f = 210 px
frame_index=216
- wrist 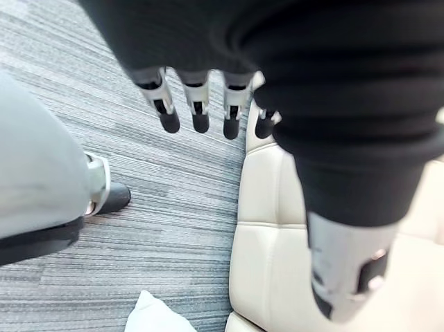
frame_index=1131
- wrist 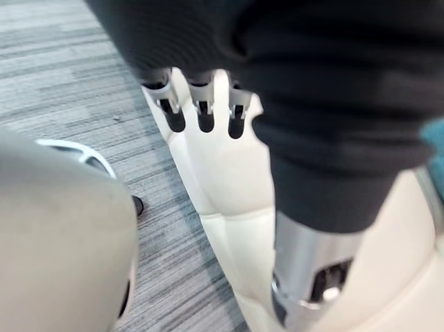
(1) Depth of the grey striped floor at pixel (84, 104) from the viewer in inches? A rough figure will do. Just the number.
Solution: 22
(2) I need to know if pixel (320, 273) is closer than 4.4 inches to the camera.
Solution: yes
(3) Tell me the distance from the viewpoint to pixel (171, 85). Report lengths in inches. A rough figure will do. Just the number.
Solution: 4
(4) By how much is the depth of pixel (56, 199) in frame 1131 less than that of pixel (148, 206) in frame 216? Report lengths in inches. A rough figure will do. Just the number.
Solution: 13
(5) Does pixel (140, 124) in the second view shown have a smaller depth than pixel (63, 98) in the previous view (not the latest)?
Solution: no
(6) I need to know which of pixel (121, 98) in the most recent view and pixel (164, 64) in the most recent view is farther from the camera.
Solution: pixel (121, 98) in the most recent view
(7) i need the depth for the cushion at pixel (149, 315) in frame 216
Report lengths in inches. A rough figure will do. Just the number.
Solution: 17
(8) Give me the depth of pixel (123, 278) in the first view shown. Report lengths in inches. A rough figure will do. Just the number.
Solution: 18
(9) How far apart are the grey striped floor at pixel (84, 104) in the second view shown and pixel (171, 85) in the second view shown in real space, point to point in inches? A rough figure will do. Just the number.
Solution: 23
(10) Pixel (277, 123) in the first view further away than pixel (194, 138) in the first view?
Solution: no
